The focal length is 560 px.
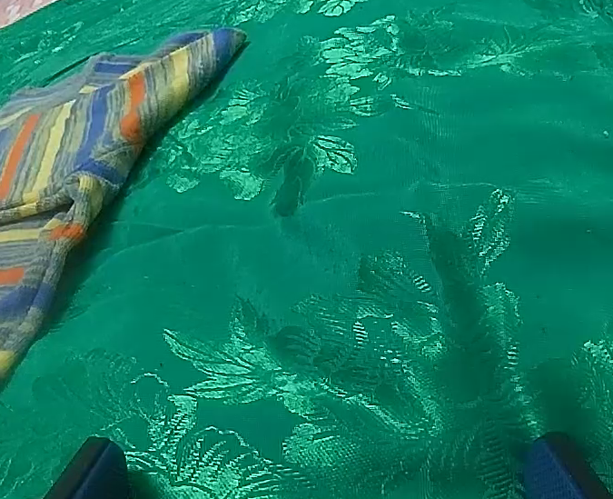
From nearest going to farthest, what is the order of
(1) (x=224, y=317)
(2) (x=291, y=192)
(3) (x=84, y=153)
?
(1) (x=224, y=317)
(2) (x=291, y=192)
(3) (x=84, y=153)

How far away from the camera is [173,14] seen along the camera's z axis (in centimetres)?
47.7

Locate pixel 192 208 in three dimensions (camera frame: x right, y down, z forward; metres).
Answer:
(-0.040, -0.015, 0.195)

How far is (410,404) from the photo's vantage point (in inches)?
4.32

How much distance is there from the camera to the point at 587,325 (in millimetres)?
110

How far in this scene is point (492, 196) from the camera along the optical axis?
0.15m

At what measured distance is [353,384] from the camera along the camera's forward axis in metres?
0.12

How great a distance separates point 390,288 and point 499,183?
0.05 metres

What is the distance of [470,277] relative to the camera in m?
0.13

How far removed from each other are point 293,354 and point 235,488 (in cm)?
3.5

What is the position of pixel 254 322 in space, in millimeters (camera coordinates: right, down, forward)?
(-13, 18, 139)

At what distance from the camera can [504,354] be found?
4.37 inches

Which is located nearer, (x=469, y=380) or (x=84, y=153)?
(x=469, y=380)

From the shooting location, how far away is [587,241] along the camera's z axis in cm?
12.6

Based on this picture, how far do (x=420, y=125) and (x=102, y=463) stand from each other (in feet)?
0.48

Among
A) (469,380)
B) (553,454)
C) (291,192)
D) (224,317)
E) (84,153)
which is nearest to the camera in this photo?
(553,454)

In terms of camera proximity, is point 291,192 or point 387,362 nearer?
point 387,362

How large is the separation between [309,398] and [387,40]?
19.9cm

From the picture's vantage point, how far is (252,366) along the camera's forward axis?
129 mm

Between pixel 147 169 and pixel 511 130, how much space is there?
0.15m

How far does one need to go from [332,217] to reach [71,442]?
0.09m

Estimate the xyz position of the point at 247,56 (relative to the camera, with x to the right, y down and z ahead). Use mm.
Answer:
(-34, -110, 304)

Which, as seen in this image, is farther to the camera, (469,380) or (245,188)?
(245,188)
